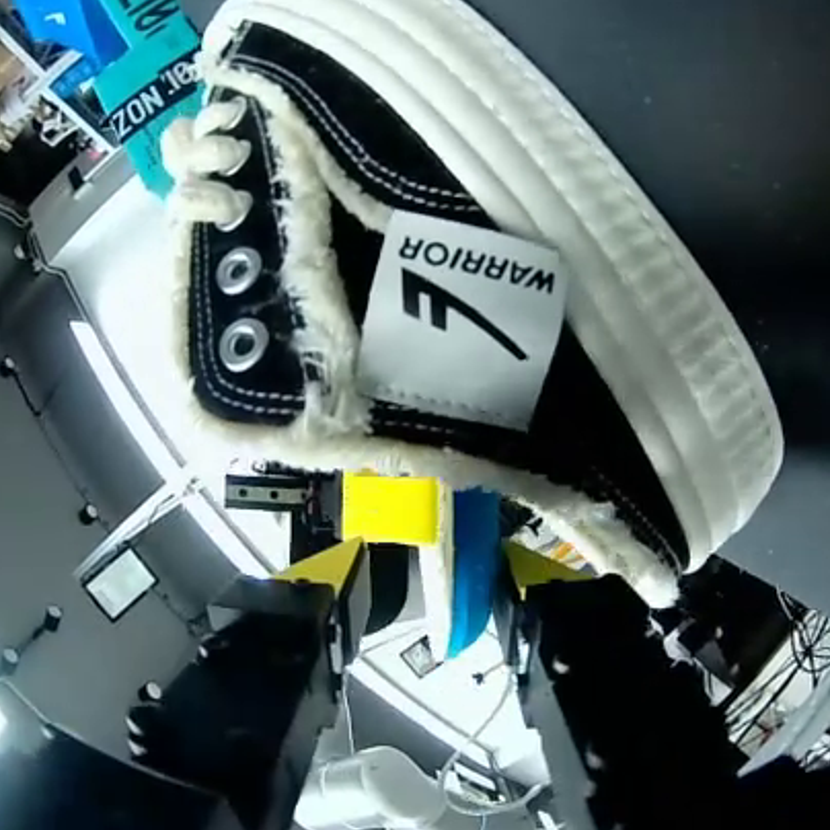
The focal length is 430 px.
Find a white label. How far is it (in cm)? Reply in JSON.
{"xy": [465, 305], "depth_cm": 8.1}
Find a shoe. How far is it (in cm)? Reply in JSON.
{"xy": [428, 282], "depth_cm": 8.1}
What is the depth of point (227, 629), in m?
0.064
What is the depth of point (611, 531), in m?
0.090
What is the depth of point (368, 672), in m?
2.582
